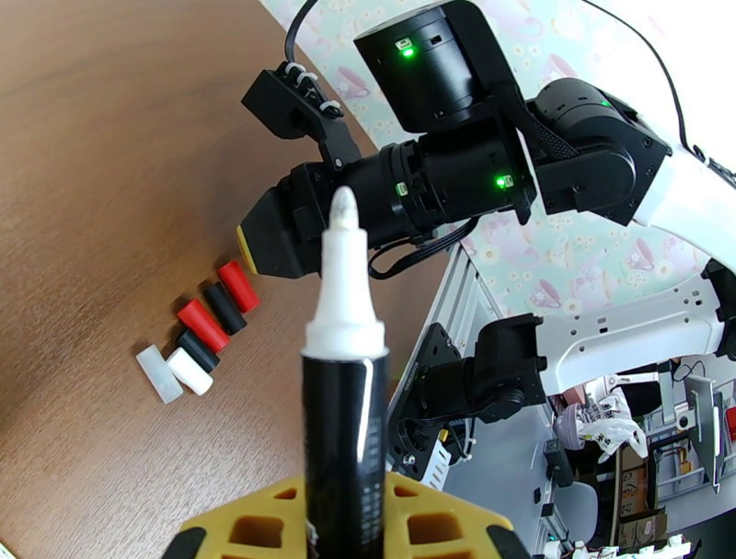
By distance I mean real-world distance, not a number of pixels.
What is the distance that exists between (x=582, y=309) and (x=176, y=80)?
2.361 feet

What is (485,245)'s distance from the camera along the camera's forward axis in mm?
637

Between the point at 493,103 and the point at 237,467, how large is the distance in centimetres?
27.1

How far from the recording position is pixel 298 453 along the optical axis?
0.28 metres

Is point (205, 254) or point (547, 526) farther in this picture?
point (547, 526)

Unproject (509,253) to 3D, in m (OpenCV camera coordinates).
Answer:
(0.275, -0.067, 0.626)

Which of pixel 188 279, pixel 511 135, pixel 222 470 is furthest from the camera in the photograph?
pixel 188 279

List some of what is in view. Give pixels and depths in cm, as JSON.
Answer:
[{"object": "bench", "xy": [93, 184], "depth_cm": 22.1}]

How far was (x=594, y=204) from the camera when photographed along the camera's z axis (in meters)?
0.17

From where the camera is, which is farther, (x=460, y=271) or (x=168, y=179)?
(x=460, y=271)

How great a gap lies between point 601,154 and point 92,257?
11.78 inches

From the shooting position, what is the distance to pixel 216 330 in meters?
0.25

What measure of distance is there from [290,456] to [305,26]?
2.058 feet

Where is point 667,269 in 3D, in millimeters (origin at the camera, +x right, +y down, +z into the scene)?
(571, -40, 506)

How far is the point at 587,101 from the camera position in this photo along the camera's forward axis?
0.15m

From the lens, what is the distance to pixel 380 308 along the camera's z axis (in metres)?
0.42

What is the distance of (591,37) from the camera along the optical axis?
0.38m

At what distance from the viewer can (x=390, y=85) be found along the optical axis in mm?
173
